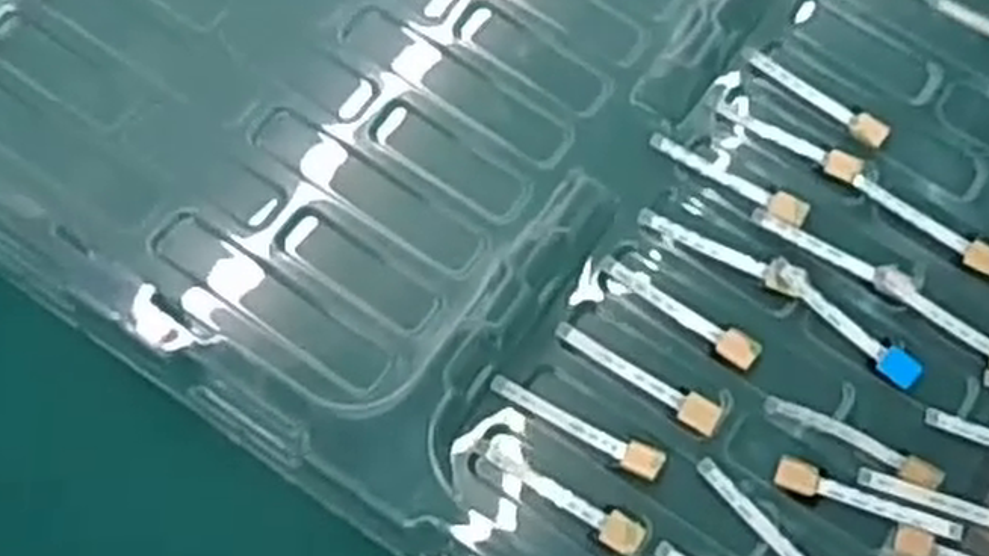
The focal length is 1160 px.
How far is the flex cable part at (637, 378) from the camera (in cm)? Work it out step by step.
Endpoints: (558, 337), (719, 426)
Real size ≈ 6.0 cm
Size in pixels = sqrt((719 - 558)^2 + (426 - 337)^2) = 184 px
Depth = focal length * real size / size in pixels = 1160 * 6.0 / 184 = 37.8 cm
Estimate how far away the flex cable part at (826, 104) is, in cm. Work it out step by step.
Endpoints: (747, 59), (886, 142)
Real size ≈ 5.9 cm
Size in pixels = sqrt((886 - 747)^2 + (142 - 59)^2) = 162 px
Depth = focal length * real size / size in pixels = 1160 * 5.9 / 162 = 42.2 cm
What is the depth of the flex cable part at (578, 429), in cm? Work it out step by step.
Endpoints: (491, 384), (662, 470)
Real size ≈ 6.1 cm
Size in pixels = sqrt((662 - 491)^2 + (470 - 384)^2) = 191 px
Depth = focal length * real size / size in pixels = 1160 * 6.1 / 191 = 37.0 cm
